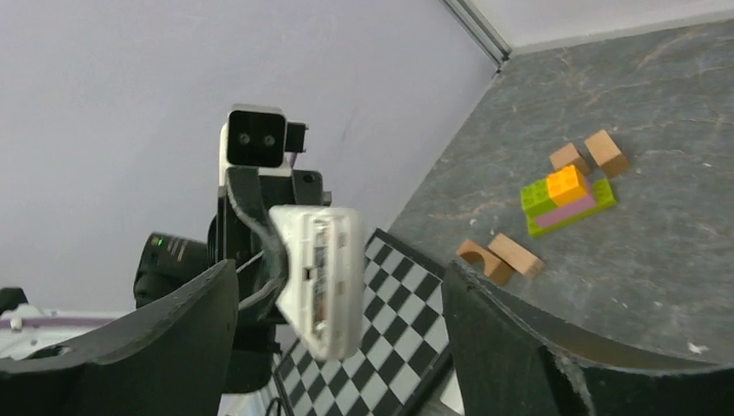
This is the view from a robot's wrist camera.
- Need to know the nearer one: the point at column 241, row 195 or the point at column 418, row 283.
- the point at column 241, row 195
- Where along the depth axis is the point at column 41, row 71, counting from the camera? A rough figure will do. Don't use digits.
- sixty-one centimetres
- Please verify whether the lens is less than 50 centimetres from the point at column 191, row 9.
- no
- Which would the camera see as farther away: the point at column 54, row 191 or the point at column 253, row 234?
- the point at column 54, row 191
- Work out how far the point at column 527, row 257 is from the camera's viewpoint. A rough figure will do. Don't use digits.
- fifty centimetres
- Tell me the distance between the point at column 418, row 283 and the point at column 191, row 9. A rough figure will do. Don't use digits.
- fifty-three centimetres
